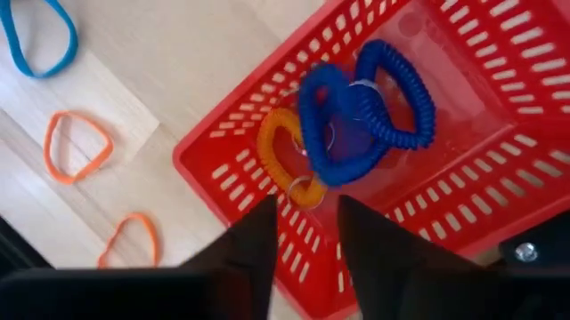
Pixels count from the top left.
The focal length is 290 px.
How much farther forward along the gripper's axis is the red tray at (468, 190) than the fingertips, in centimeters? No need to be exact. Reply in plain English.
In the gripper's forward direction, the gap from the tips to the red tray at (468, 190) measures 3 centimeters.
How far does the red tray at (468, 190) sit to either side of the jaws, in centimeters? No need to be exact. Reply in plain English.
The lateral move that lines the hand up with the red tray at (468, 190) is 8 centimeters right.
